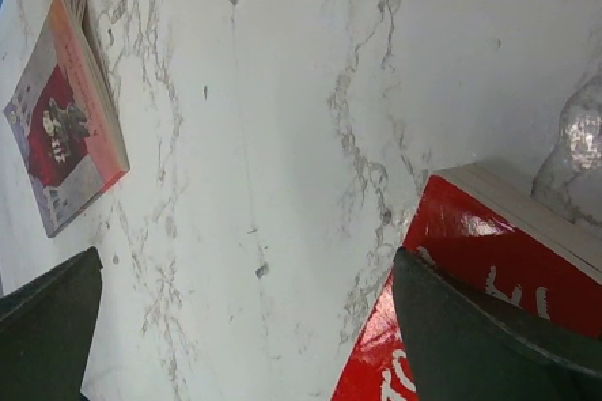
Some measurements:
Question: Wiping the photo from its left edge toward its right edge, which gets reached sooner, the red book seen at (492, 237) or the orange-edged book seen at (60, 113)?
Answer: the orange-edged book

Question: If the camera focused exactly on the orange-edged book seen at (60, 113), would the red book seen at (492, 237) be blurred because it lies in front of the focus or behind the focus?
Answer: in front of the focus

